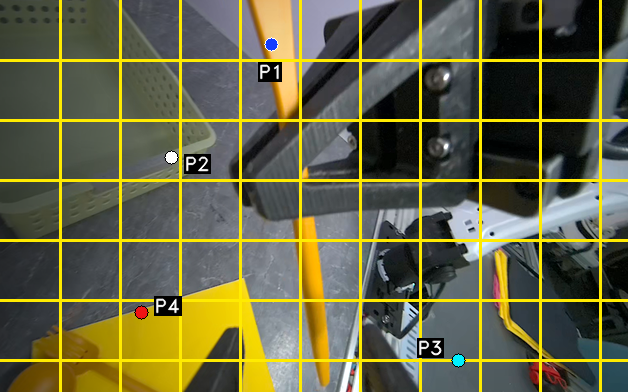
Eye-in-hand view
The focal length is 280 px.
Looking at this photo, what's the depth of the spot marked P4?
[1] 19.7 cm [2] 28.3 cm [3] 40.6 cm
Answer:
2
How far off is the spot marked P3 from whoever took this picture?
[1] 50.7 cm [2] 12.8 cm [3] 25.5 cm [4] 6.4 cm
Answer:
1
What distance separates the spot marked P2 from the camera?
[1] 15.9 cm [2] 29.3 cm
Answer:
2
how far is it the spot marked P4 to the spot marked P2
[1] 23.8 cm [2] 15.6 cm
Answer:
2
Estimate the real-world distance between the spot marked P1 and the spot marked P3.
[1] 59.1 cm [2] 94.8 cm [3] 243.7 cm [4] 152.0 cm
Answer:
1
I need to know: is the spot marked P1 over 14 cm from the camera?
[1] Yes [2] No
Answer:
2
